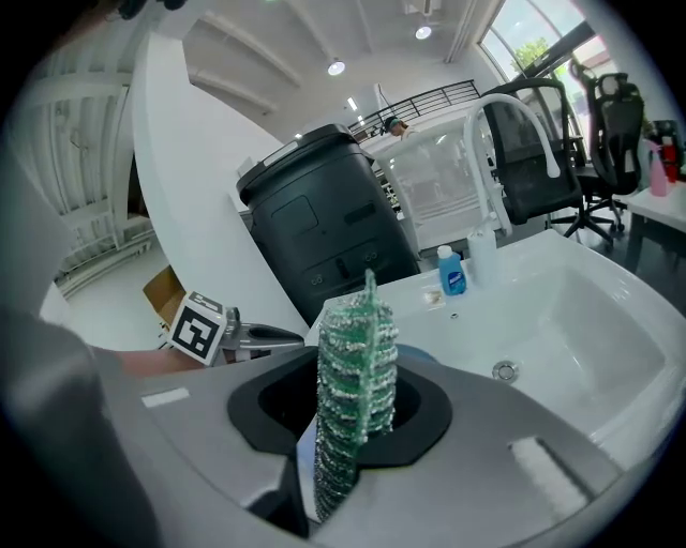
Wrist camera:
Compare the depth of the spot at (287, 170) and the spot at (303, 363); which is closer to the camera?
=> the spot at (303, 363)
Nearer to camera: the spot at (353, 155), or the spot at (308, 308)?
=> the spot at (353, 155)
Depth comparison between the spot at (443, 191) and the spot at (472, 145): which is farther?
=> the spot at (443, 191)
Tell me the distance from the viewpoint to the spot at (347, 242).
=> 0.58 meters
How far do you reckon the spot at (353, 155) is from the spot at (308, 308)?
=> 0.64 meters
